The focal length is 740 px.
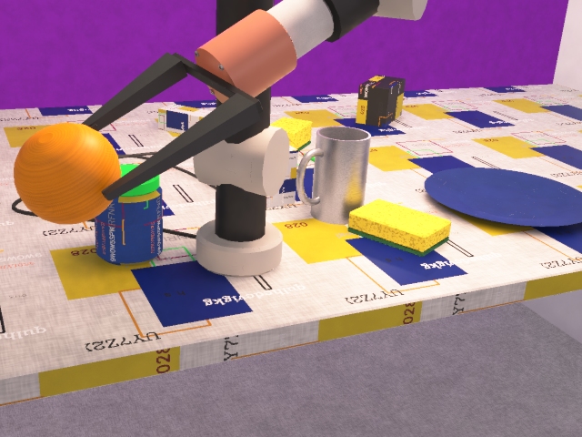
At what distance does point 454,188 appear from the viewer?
110.9cm

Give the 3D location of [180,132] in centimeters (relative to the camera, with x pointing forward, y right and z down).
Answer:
(131.8, -19.7, -15.3)

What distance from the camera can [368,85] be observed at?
143.8 cm

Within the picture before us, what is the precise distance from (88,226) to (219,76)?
16.28 inches

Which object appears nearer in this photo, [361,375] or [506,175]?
[506,175]

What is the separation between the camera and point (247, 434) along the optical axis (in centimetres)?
156.1

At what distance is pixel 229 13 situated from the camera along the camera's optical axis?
2.360 feet

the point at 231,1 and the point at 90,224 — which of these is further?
the point at 90,224

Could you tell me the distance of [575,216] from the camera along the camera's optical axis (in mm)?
1016

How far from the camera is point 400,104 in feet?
5.00

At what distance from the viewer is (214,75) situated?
57.7cm

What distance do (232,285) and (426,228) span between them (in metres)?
0.26

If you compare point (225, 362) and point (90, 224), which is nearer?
point (90, 224)

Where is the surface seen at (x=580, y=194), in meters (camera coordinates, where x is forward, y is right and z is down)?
(1.096, 0.430, -0.036)

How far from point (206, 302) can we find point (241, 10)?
292 millimetres

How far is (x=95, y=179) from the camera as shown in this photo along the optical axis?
509mm

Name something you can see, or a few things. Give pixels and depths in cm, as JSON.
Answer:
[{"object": "jar", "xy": [132, 225], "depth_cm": 79.8}, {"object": "plate", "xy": [506, 196], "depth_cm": 110.1}, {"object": "mug", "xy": [336, 173], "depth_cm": 94.3}, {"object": "sponge", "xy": [399, 227], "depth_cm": 90.1}]

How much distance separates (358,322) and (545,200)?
0.47 metres
